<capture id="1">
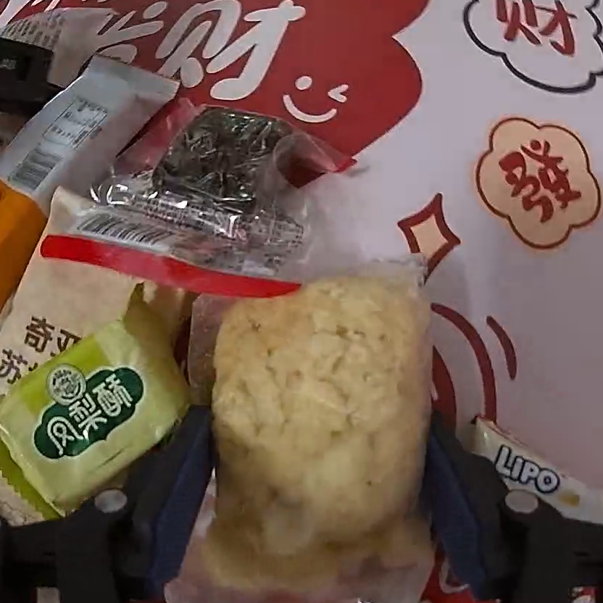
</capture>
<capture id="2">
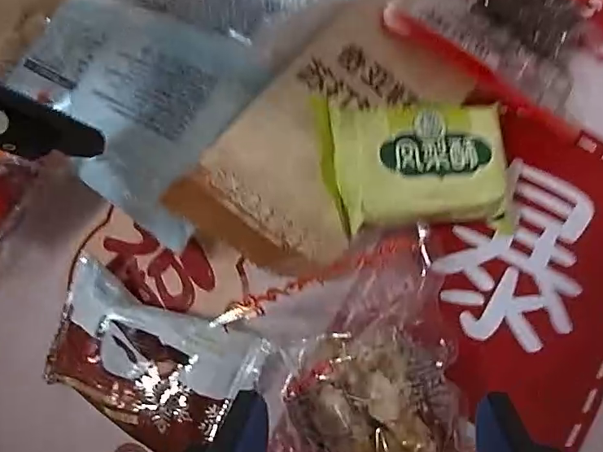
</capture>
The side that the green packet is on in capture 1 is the left.
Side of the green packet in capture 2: right.
